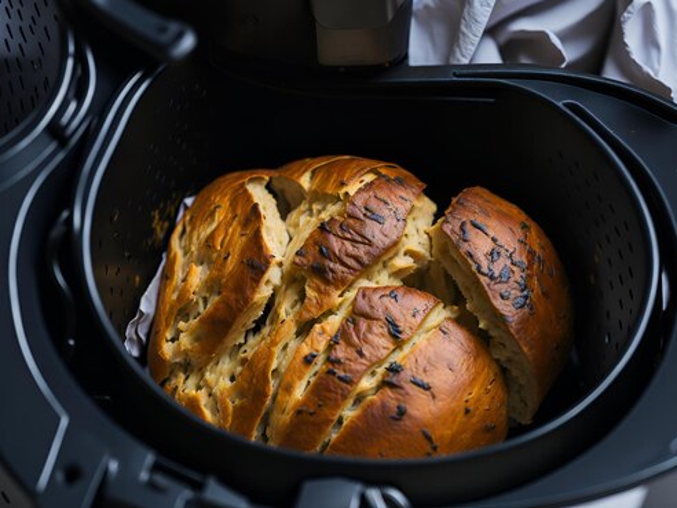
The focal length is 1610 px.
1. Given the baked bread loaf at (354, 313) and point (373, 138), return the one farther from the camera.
Point (373, 138).
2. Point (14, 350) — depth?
Approximately 56.8 centimetres.
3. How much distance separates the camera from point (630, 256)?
Approximately 62.9 centimetres.
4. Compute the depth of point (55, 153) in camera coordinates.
Approximately 61.3 centimetres.
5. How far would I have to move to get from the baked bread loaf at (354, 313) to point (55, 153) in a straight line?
Approximately 12.9 centimetres.
